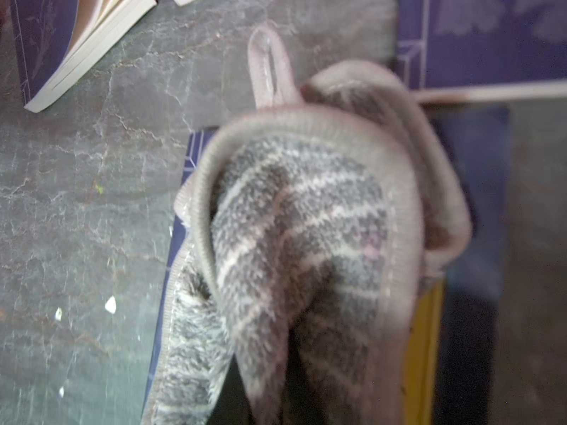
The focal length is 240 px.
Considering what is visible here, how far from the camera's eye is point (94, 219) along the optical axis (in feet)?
0.498

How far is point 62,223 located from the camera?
160 mm

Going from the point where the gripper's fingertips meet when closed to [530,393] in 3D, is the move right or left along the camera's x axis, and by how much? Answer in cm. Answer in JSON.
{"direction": "right", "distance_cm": 8.9}

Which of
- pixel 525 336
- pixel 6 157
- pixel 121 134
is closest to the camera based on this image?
pixel 525 336

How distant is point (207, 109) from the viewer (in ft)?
0.446

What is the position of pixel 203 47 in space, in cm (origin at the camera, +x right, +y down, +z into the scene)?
(-4.9, -9.4, 14.2)

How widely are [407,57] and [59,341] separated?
0.811 ft

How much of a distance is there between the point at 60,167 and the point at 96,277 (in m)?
0.088

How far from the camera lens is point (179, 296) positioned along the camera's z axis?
0.108 meters

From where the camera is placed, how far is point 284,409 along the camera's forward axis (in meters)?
0.063

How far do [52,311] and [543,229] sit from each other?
0.264m

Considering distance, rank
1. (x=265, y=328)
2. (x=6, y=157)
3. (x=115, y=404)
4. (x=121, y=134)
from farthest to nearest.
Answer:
(x=6, y=157)
(x=121, y=134)
(x=115, y=404)
(x=265, y=328)

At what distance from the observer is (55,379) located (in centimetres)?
14.6

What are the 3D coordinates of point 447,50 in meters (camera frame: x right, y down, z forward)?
(0.063, -0.058, 0.096)

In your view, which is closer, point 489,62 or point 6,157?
point 489,62

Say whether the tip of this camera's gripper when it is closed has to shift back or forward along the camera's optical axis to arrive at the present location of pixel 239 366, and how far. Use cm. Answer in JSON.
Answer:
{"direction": "back", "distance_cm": 3.0}

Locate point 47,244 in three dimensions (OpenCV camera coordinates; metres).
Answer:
(-0.172, 0.022, 0.162)

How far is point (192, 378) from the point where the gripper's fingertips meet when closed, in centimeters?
4.0

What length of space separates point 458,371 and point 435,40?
0.117 m

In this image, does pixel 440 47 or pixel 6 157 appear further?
pixel 6 157

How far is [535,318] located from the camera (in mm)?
88

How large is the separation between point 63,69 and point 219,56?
0.411 feet

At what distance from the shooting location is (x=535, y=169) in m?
0.093

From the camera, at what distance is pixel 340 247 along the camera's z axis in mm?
73

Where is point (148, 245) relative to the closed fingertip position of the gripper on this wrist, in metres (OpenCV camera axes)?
(-0.075, -0.031, 0.041)

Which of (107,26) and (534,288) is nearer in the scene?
(534,288)

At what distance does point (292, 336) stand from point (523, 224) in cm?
9.1
